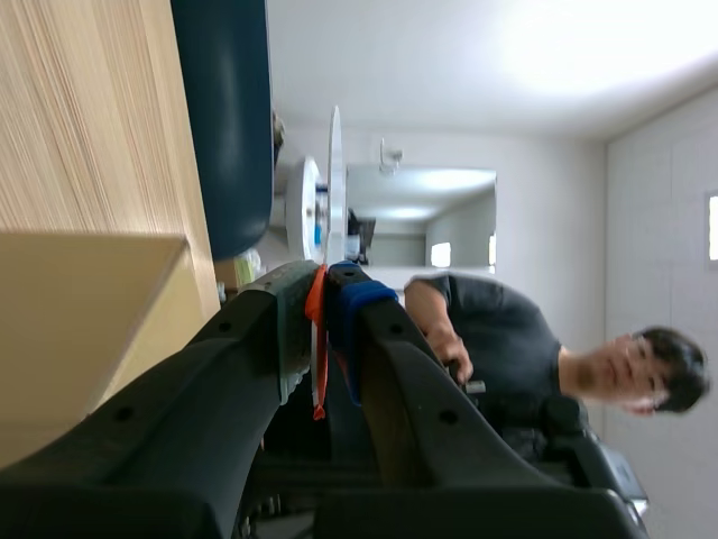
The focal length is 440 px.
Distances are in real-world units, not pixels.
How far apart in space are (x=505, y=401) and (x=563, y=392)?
15.3cm

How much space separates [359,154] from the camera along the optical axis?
2.66 m

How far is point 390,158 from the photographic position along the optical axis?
267.1cm

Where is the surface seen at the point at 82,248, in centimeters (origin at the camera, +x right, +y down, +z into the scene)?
(-12.0, -0.8, 18.4)

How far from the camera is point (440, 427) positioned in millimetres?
63

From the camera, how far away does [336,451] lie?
3.032ft

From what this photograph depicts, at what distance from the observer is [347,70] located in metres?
1.99

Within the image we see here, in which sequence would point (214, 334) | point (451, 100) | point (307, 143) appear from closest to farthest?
1. point (214, 334)
2. point (451, 100)
3. point (307, 143)

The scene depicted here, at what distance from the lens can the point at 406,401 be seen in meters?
0.07

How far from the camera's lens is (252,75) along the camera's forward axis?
0.53 m

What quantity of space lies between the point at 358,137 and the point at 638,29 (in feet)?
4.93

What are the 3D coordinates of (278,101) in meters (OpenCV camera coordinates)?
(-0.462, -0.878, 2.330)

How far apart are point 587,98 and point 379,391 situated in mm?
2479

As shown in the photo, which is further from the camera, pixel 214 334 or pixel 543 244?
pixel 543 244

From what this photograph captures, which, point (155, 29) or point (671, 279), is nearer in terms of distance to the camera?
point (155, 29)

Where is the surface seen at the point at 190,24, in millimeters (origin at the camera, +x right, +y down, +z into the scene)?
(-182, -251, 450)

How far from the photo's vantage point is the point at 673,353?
0.97 m

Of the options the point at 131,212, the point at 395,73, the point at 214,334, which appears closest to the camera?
the point at 214,334

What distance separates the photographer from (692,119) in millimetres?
2072

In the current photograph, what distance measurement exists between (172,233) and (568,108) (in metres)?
2.35

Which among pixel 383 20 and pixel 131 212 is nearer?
pixel 131 212

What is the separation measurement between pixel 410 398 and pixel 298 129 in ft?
8.99

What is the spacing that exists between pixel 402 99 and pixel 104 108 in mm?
2122
